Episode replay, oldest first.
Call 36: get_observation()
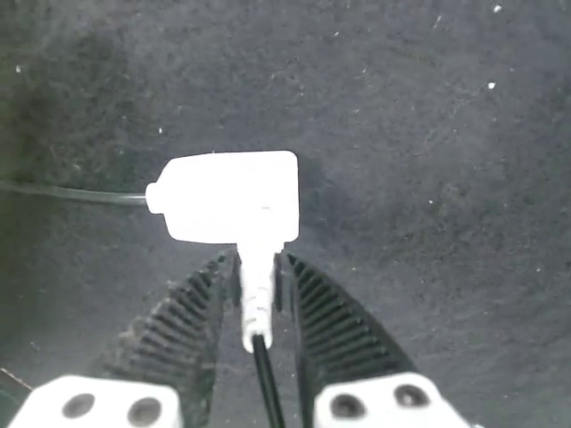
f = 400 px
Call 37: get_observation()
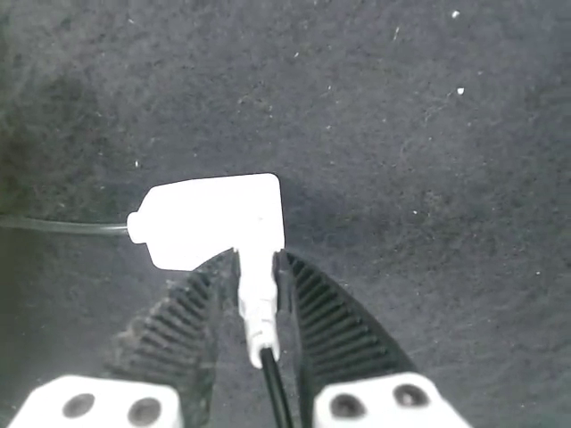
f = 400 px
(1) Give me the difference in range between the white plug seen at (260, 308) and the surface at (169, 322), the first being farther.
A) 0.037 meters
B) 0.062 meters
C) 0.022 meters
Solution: C
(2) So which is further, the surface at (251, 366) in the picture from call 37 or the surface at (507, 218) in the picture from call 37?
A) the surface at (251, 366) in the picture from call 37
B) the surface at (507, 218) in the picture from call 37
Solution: A
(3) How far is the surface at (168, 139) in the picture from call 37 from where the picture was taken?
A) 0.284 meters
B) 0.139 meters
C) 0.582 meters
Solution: B
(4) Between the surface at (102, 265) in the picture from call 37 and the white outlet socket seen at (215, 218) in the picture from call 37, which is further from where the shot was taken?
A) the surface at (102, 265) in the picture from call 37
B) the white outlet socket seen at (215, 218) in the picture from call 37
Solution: A
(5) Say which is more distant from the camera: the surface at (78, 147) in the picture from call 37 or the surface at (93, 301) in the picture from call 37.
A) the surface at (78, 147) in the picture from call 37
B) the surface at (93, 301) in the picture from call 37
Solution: B
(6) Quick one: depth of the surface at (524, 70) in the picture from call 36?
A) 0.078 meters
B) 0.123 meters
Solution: B
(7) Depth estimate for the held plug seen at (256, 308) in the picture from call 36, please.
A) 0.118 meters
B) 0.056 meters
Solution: A
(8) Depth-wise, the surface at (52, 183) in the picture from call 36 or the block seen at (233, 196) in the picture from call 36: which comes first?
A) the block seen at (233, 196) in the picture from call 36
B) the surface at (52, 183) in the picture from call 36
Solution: A
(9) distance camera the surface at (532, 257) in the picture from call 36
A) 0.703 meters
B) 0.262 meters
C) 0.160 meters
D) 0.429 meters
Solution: C
